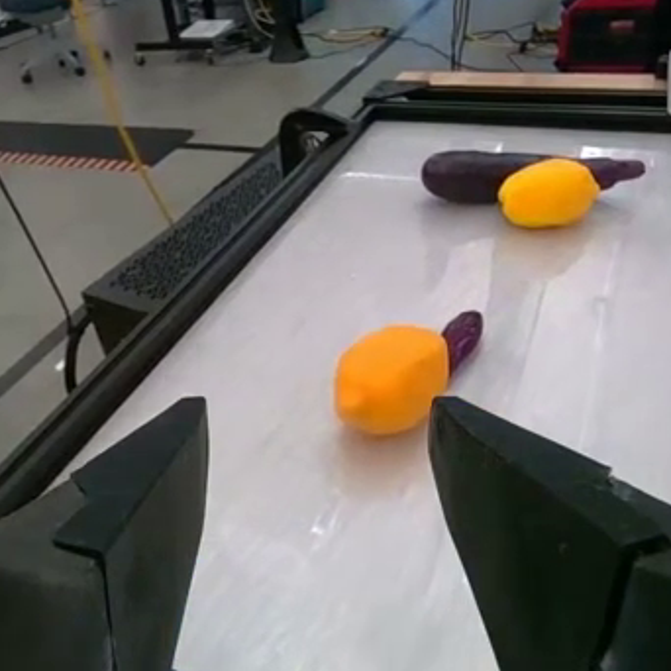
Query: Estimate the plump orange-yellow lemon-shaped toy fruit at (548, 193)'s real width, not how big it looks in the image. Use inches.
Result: 2.7 inches
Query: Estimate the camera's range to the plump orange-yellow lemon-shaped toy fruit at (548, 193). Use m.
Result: 0.464 meters
